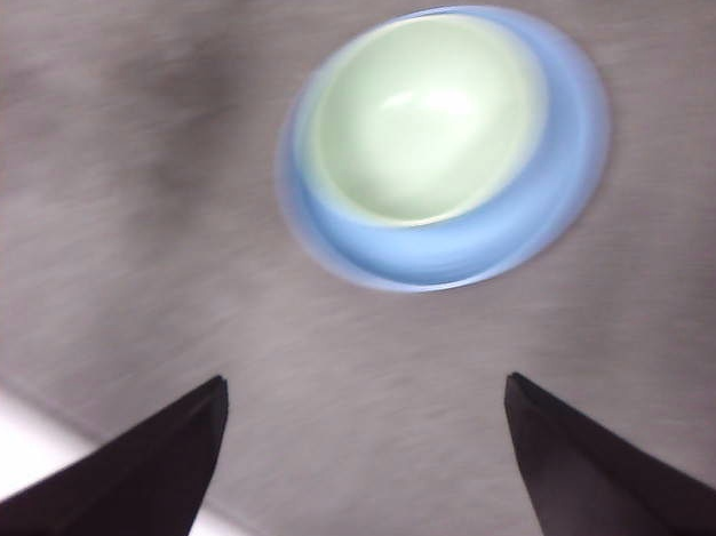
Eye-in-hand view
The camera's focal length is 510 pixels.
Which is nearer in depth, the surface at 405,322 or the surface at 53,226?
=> The surface at 405,322.
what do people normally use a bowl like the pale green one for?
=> holding food
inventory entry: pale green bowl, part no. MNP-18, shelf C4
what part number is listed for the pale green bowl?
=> MNP-18
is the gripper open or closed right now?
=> open
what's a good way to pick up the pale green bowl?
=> grip it by the rim
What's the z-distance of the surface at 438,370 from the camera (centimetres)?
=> 32.2 cm.
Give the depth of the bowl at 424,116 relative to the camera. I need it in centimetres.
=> 37.0 cm.
